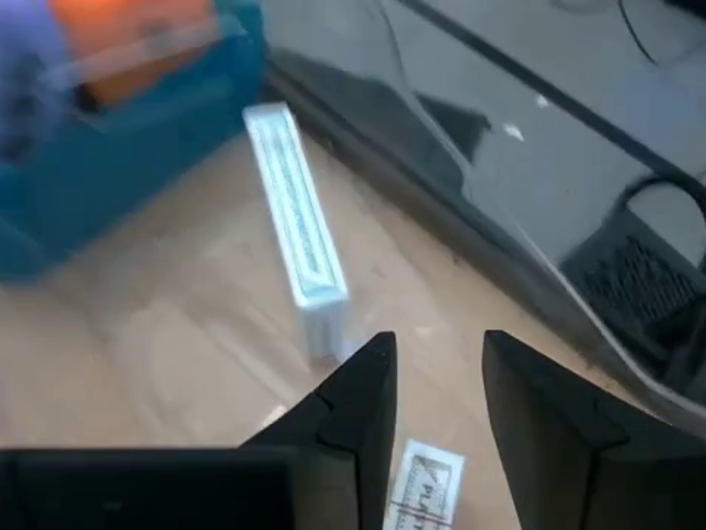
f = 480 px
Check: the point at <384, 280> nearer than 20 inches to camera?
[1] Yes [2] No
1
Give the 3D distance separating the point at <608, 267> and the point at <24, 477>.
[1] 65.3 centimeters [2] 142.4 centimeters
1
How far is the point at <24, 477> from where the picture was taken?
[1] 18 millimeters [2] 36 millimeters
2
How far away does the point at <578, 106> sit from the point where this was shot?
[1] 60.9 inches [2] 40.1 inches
1
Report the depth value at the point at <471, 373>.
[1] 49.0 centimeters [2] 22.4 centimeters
2
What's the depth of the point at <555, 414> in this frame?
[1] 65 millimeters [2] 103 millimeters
1
